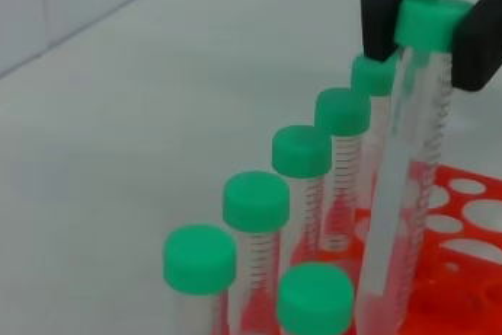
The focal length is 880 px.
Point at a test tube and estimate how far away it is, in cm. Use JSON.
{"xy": [198, 249], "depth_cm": 24.5}
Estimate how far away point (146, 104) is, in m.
0.569
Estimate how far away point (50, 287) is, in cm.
41.2
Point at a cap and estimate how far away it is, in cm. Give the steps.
Location: (315, 293)
Edges: (278, 302), (352, 302)
Span in pixels = 352 − 278 = 74 px
Real span ≈ 1.9 cm
Depth = focal length × real span ÷ span in pixels = 880 × 1.9 ÷ 74 = 22.6 cm
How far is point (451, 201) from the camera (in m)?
0.394
